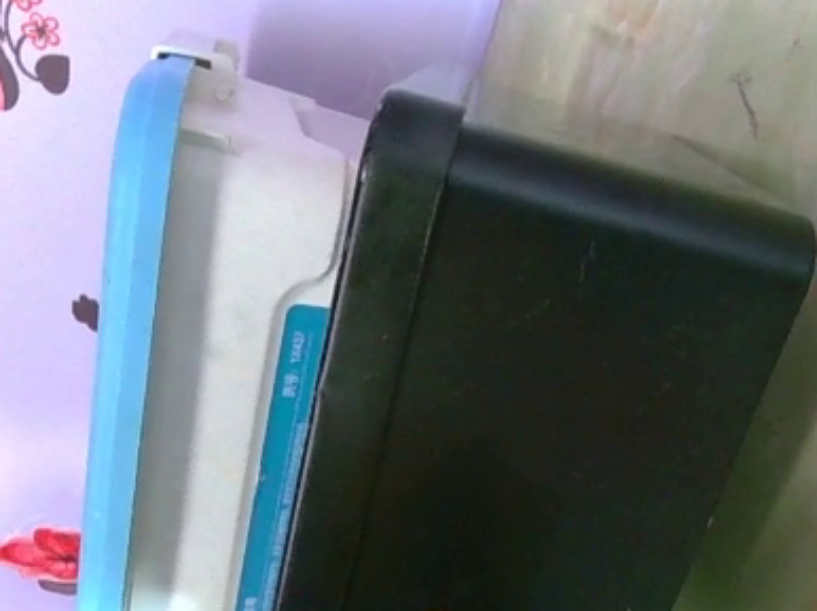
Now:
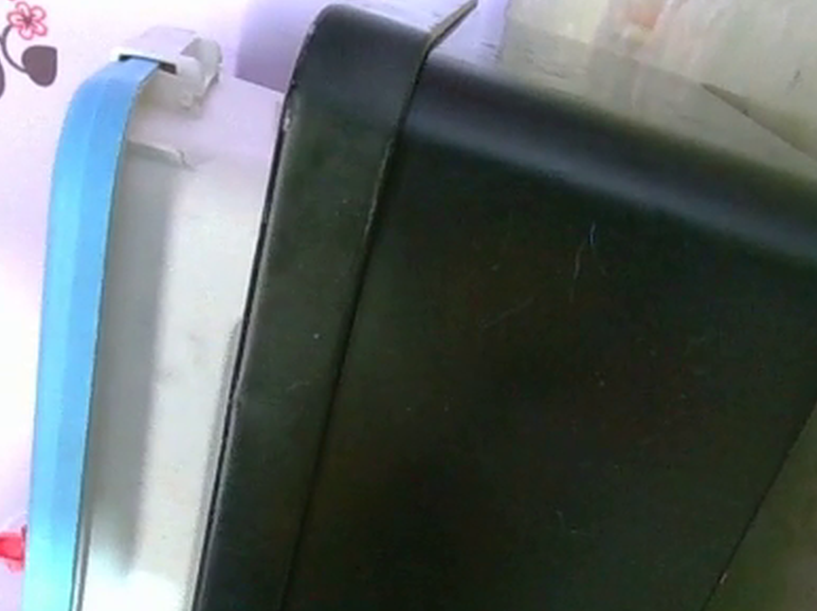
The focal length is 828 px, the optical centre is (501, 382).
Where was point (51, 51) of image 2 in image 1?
[64, 60]
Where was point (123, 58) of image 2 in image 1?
[162, 55]
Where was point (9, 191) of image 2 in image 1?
[22, 197]
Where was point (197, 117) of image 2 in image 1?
[231, 110]
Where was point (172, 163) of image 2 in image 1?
[221, 149]
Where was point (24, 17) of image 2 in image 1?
[37, 28]
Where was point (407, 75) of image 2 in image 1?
moved
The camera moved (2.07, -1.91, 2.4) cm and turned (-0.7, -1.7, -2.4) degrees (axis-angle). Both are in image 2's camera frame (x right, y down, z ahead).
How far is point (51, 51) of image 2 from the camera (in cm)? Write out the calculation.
Match in image 1: (64, 60)
Lens distortion: small
With the camera's turn undone = (64, 60) rotated by (0.7, 1.7, 2.4) degrees = (107, 36)
Disparity in x = 107 - 51 = 56 px
Pixels from centre = 107 - 501 = -394 px
Depth = (focal length * move right - pixels from centre * move ahead) / disparity = (828 * 2.07 - (-394) * 2.4) / 56 = (1713.96 - (-945.6)) / 56 = 2659.56 / 56 = 47.5 cm
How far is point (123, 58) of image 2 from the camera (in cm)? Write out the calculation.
Match in image 1: (162, 55)
Lens distortion: small
With the camera's turn undone = (162, 55) rotated by (0.7, 1.7, 2.4) degrees = (203, 34)
Disparity in x = 203 - 123 = 80 px
Pixels from centre = 203 - 501 = -298 px
Depth = (focal length * move right - pixels from centre * move ahead) / disparity = (828 * 2.07 - (-298) * 2.4) / 80 = (1713.96 - (-715.2)) / 80 = 2429.16 / 80 = 30.4 cm
